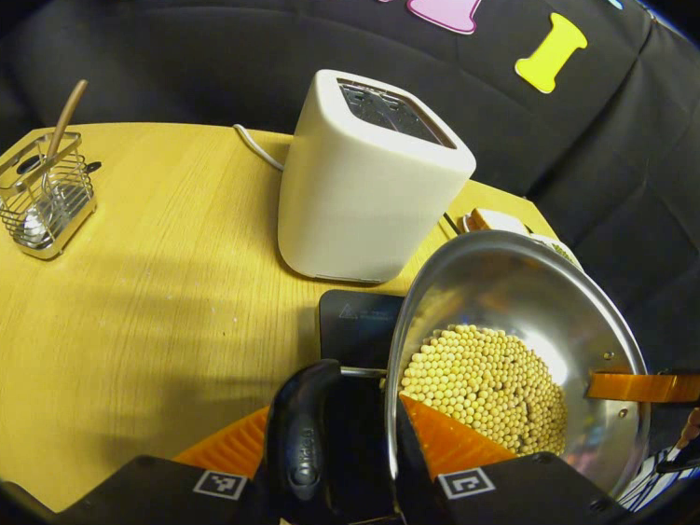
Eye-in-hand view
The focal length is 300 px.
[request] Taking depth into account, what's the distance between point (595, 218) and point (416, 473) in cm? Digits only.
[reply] 111.8
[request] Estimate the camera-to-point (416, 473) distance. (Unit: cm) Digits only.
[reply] 7.1
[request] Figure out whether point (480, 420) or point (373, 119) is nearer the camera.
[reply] point (480, 420)
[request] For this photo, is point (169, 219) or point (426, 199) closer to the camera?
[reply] point (426, 199)
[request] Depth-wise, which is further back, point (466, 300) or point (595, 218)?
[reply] point (595, 218)
